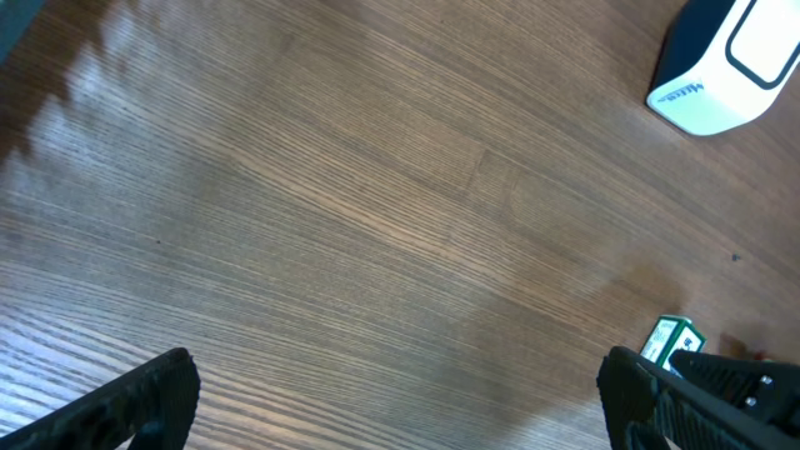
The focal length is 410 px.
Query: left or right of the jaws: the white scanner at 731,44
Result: I'd say right.
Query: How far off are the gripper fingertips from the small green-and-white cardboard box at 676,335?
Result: 37 centimeters.
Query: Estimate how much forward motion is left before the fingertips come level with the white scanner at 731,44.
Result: 29 centimeters ahead.
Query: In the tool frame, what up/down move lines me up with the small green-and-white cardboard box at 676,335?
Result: Move 18 centimeters down.
